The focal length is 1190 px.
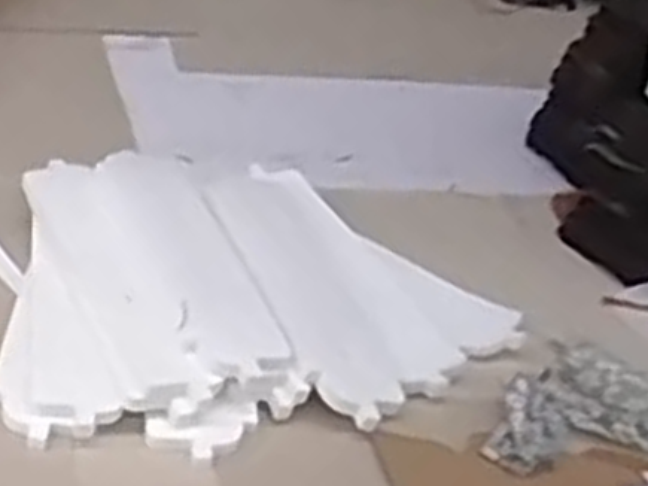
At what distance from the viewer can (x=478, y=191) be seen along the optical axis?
2.546 feet

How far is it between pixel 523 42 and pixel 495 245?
0.36 m

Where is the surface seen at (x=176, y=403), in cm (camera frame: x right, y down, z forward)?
(-6.5, 7.1, 52.4)

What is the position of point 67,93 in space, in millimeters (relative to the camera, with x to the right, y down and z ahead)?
(-174, -102, 799)

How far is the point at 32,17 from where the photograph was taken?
1015mm

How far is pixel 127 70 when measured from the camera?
2.727 feet

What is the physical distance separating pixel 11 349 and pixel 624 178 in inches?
13.75

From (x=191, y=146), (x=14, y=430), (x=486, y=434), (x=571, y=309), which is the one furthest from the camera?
(x=191, y=146)

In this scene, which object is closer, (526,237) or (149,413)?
(149,413)

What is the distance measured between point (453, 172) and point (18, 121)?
0.28 m

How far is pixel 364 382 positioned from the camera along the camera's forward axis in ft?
1.84

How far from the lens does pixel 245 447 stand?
0.53 m

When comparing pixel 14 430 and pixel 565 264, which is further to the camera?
pixel 565 264

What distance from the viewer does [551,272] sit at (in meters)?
0.69

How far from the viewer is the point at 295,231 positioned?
0.65 metres

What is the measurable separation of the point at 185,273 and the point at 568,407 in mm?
189

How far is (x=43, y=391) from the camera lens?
0.52m

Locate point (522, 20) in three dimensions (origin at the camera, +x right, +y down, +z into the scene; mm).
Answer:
(159, -182, 1013)

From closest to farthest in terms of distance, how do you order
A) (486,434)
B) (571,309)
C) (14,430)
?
1. (14,430)
2. (486,434)
3. (571,309)

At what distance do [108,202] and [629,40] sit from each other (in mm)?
329

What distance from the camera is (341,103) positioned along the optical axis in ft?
2.64

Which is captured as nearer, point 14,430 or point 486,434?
point 14,430

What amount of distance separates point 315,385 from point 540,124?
327mm
